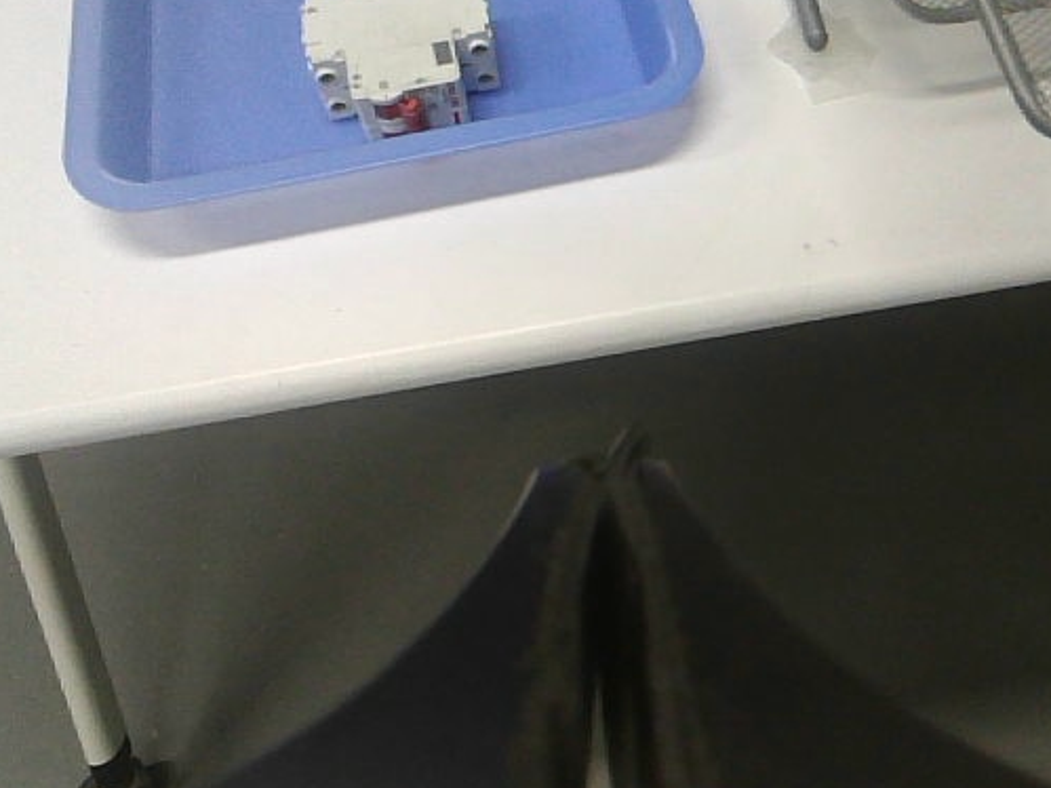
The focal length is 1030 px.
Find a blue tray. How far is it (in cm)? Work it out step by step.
Pixel: (192, 100)
Edge pixels: (74, 23), (693, 23)
Size in pixels = 693 - 74 = 619 px
Actual size ≈ 26.5 cm
Distance from the camera = focal length * actual size / size in pixels = 1030 * 26.5 / 619 = 44.1 cm
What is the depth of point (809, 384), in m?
1.172
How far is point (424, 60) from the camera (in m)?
0.415
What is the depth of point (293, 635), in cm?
110.8
